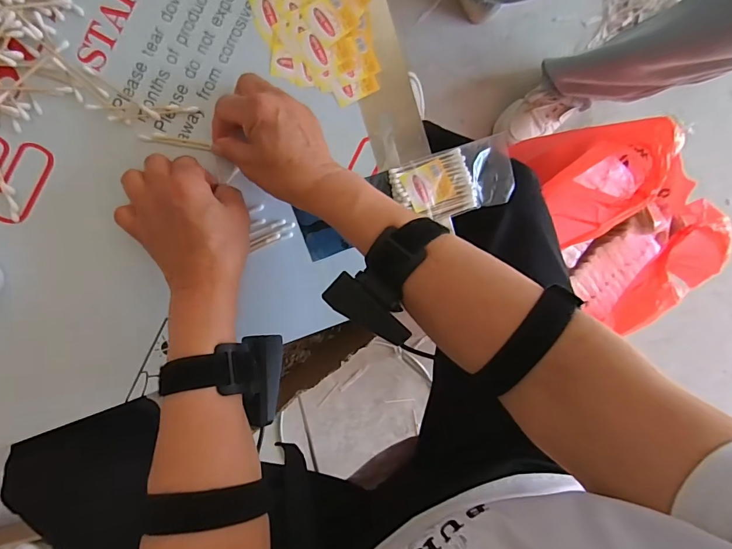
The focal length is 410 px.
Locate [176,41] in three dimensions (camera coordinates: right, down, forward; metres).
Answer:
(-0.166, -0.203, 0.348)

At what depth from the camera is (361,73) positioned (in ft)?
1.272

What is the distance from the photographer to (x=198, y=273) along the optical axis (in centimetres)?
28.4

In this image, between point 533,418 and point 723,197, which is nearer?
point 533,418

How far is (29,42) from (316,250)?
287 millimetres

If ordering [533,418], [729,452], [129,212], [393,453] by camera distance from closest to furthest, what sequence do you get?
1. [729,452]
2. [533,418]
3. [129,212]
4. [393,453]

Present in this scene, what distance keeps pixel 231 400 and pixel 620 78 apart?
0.735 metres

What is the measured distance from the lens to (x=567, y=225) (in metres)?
0.610

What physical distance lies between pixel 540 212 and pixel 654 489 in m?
0.286

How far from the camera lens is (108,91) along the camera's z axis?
1.099ft

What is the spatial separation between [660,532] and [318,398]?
2.416 feet

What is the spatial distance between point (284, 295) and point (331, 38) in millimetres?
240

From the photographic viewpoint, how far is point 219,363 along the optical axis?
0.898 feet

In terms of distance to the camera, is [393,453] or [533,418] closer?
[533,418]

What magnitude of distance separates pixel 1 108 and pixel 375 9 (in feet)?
1.087

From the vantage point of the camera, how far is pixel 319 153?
31.9cm

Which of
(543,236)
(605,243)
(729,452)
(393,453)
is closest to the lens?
(729,452)

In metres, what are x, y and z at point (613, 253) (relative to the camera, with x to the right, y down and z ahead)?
(0.420, -0.035, 0.738)

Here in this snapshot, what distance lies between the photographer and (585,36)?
37.97 inches

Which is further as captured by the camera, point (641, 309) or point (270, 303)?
point (641, 309)

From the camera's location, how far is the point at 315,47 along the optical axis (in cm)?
37.5

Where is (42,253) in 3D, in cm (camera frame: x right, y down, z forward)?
(-29.7, -1.9, 35.7)

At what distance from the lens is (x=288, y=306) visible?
0.375 meters
